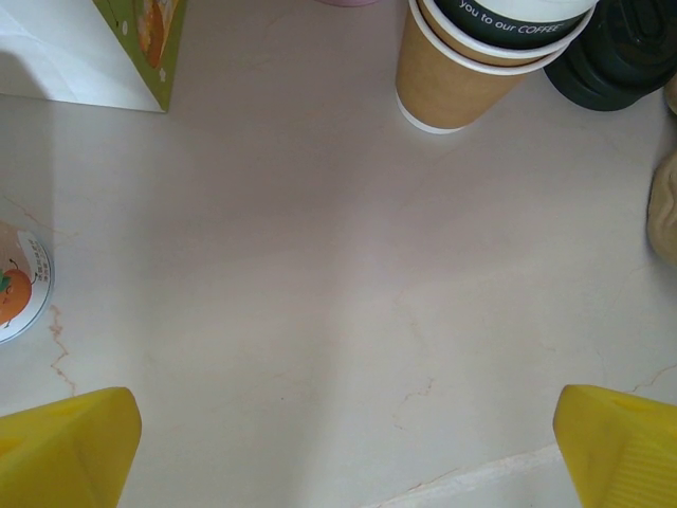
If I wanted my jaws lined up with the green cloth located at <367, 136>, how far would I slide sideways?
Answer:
I can't see the green cloth here.
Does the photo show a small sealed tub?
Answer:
yes
